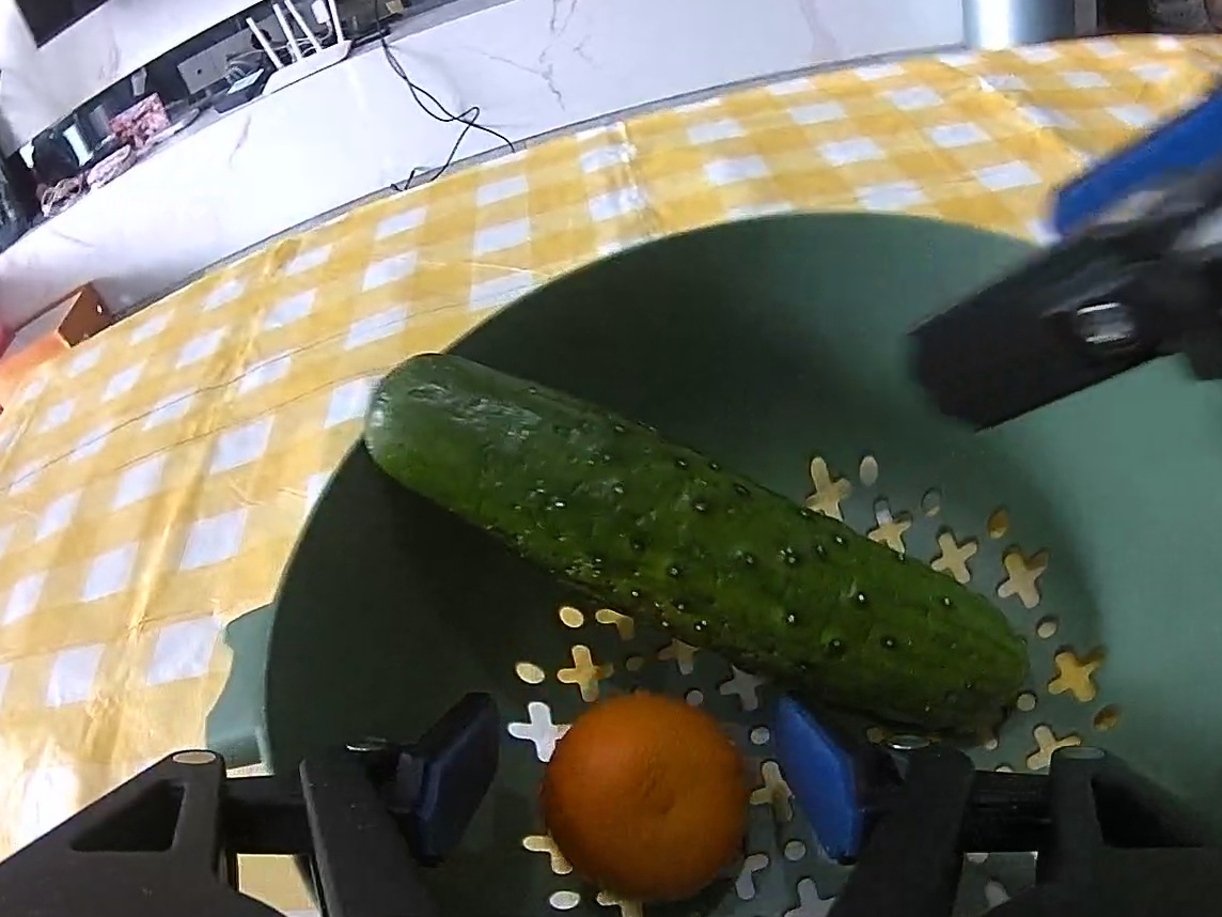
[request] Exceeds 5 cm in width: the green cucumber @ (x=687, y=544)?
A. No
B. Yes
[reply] A. No
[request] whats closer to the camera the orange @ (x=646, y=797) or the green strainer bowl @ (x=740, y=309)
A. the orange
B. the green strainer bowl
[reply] A. the orange
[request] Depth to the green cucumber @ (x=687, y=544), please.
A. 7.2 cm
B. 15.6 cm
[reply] B. 15.6 cm
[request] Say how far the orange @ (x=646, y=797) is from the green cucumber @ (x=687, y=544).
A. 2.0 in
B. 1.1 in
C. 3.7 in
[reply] A. 2.0 in
